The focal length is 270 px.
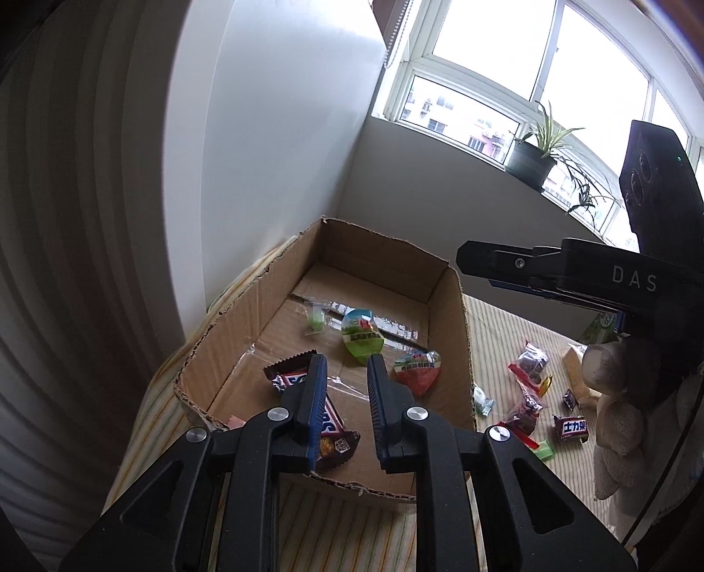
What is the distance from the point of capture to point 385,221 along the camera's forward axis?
765 mm

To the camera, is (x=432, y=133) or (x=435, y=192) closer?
(x=435, y=192)

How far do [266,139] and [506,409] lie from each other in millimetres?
355

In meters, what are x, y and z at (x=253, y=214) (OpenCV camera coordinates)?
(-0.092, -0.076, 0.248)

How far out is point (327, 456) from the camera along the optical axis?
0.149 meters

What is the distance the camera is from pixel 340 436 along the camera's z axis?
157 mm

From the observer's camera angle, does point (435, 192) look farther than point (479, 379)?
Yes

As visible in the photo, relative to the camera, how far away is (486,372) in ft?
0.877

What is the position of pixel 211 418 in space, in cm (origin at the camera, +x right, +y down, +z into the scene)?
(-6.4, 5.9, 10.6)

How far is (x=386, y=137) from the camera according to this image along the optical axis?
629 mm

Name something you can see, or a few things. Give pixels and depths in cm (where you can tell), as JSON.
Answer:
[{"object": "small chocolate", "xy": [571, 429]}, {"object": "cardboard box", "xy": [247, 316], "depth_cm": 18.8}, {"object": "chocolate bar", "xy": [328, 423]}]

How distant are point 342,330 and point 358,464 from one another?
0.117 metres

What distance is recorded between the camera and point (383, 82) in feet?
1.841

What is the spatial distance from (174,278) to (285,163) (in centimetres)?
19.1

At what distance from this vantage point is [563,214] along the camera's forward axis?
2.001ft

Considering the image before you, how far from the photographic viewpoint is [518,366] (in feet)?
0.889

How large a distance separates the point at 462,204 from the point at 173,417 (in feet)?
2.540

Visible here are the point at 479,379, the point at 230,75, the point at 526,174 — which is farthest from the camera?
the point at 526,174
